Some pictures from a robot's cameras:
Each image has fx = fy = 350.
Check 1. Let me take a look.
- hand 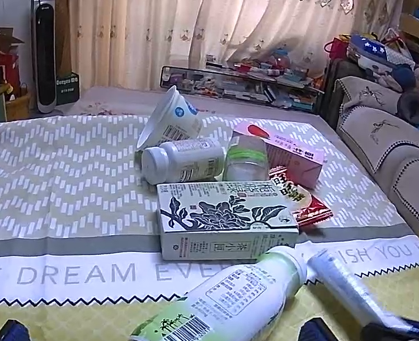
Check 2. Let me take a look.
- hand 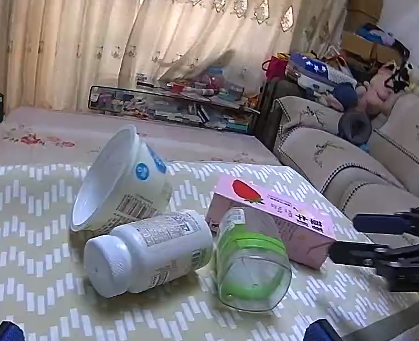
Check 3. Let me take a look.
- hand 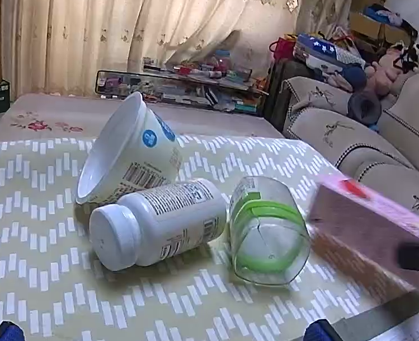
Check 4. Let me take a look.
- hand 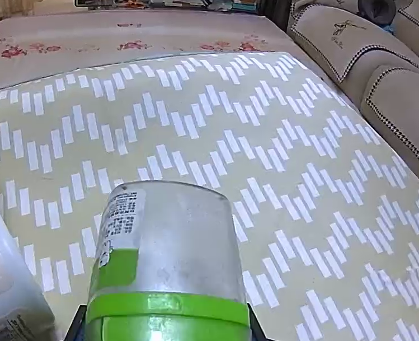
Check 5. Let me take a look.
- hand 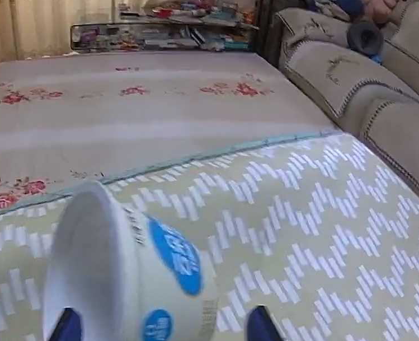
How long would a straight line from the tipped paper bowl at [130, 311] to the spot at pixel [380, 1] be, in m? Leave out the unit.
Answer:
2.480
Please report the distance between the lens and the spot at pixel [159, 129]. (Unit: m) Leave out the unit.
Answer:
1.332
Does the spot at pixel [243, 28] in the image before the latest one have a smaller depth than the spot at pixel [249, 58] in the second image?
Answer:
Yes.
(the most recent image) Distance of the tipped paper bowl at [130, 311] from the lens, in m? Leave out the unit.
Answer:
0.085
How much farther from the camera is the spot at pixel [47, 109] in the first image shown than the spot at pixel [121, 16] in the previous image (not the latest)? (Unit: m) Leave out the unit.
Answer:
0.356
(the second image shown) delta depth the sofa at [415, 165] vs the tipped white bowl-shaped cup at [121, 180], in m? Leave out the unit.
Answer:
1.558
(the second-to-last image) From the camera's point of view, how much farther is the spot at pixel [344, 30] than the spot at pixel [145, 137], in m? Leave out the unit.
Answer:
1.289
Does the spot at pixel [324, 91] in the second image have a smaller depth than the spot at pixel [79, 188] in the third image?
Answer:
No.
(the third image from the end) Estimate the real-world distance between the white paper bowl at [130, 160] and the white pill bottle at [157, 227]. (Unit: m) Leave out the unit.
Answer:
0.051
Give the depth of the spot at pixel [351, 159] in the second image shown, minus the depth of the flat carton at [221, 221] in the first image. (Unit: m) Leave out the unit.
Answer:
1.416
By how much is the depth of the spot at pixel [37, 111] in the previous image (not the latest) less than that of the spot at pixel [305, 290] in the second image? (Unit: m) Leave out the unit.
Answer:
0.100
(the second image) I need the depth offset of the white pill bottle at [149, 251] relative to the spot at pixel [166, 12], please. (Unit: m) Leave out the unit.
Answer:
-2.312
